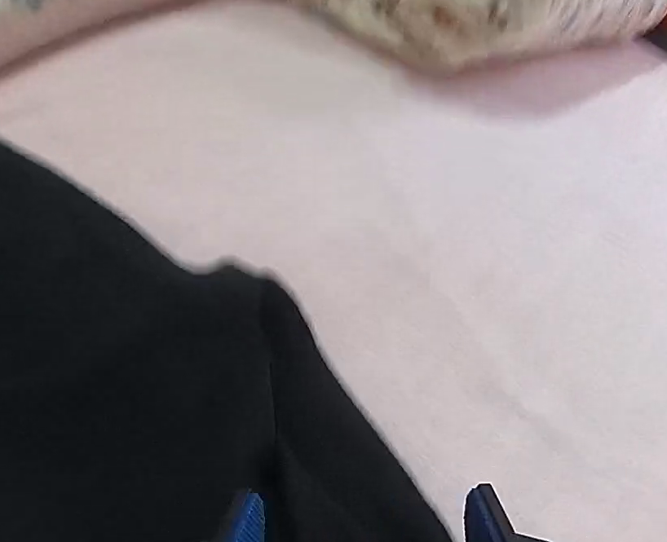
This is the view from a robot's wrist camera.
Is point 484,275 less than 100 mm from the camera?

nope

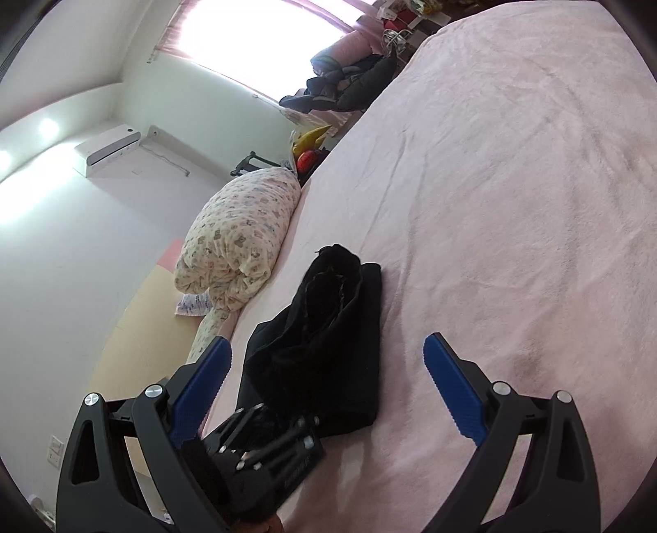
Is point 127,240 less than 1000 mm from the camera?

nope

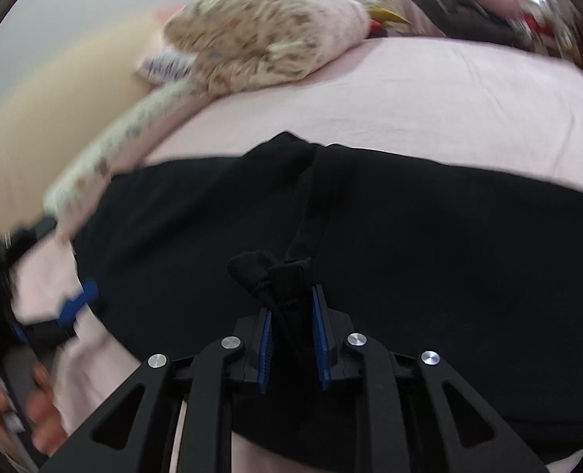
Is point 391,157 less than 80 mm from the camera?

nope

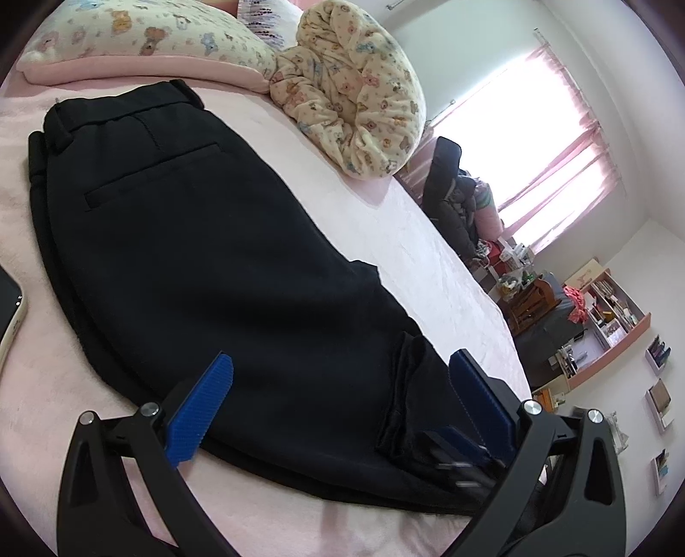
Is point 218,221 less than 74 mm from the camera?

nope

